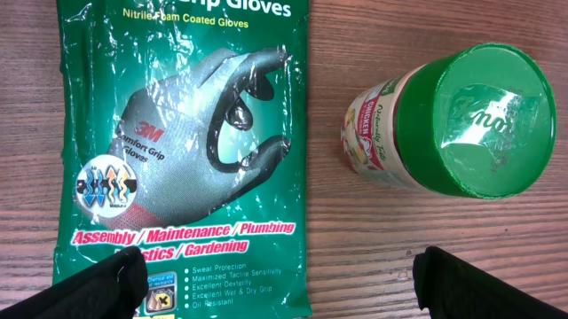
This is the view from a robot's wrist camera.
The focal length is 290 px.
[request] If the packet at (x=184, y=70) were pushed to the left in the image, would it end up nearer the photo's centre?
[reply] no
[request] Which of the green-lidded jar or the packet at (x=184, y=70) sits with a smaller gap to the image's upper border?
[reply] the packet
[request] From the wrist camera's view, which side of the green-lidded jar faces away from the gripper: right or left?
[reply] right
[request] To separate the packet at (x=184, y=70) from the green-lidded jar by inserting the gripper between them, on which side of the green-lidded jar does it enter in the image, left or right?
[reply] left
